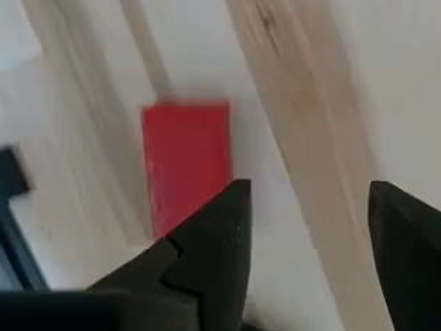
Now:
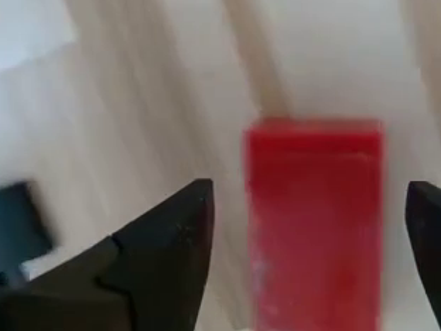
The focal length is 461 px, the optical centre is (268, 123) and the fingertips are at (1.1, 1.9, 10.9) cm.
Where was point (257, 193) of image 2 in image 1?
[149, 144]
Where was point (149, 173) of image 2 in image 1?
[90, 139]
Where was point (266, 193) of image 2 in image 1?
[154, 144]
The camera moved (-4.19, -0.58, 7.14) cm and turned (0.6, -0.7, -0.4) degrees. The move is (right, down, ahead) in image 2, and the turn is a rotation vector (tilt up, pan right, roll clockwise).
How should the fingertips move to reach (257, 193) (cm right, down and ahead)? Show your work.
Match in image 1: (149, 144)
Lens distortion: small
Without the rotation = (149, 144) rotated by (-0.6, 0.7, 0.4) degrees = (155, 148)
Shift in x = 155 - 257 = -102 px
Pixels from centre = 155 - 268 = -113 px
Depth = (focal length * move right - pixels from centre * move ahead) / shift = (461 * (-4.19) - (-113) * 7.14) / (-102) = (-1931.59 - (-806.82)) / (-102) = -1124.77 / (-102) = 11.0 cm
Right of the camera = (x - centre x) * depth / focal length = (257 - 268) * 11.0 / 461 = -0.3 cm
Down from the camera = (y - centre y) * depth / focal length = (193 - 123) * 11.0 / 461 = 1.7 cm
Offset = (right, down, depth) - fingertips = (-0.3, 1.7, 11.0) - (1.1, 1.9, 10.9) = (-1.4, -0.2, 0.1) cm
Is that point where the fingertips would close? yes
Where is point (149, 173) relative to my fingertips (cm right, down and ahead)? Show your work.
Match in image 1: (90, 139)
Lens distortion: small
Without the rotation = (90, 139) rotated by (-0.6, 0.7, 0.4) degrees = (96, 143)
Shift in x = 96 - 149 = -53 px
Pixels from centre = 96 - 268 = -172 px
Depth = (focal length * move right - pixels from centre * move ahead) / shift = (461 * (-4.19) - (-172) * 7.14) / (-53) = (-1931.59 - (-1228.08)) / (-53) = -703.51 / (-53) = 13.3 cm
Right of the camera = (x - centre x) * depth / focal length = (149 - 268) * 13.3 / 461 = -3.4 cm
Down from the camera = (y - centre y) * depth / focal length = (173 - 123) * 13.3 / 461 = 1.4 cm
Offset = (right, down, depth) - fingertips = (-3.4, 1.4, 13.3) - (1.1, 1.9, 10.9) = (-4.5, -0.5, 2.4) cm
Is that point where the fingertips would close? no
